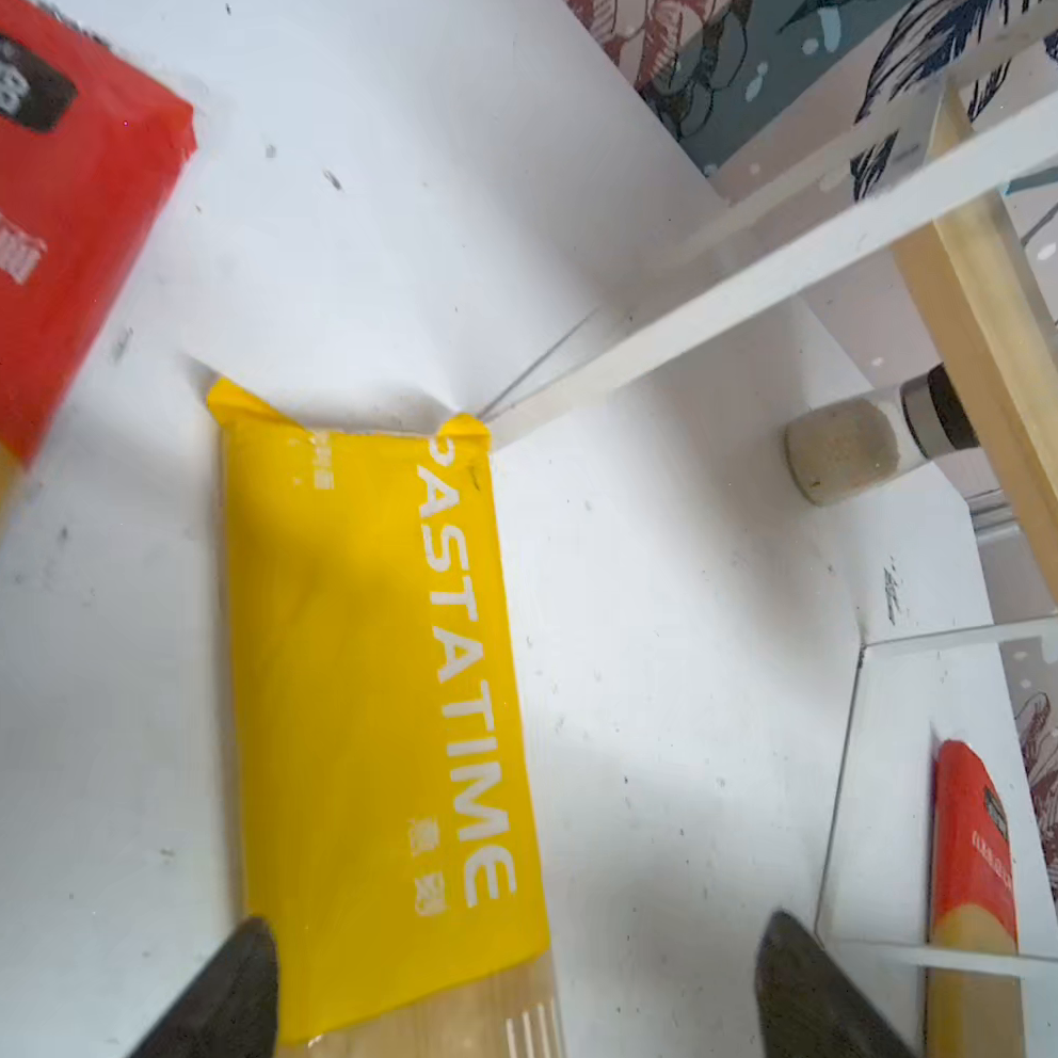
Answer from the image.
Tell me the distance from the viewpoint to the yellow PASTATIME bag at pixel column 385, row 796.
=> About 0.184 meters
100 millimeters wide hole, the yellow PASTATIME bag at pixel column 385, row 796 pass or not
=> Yep
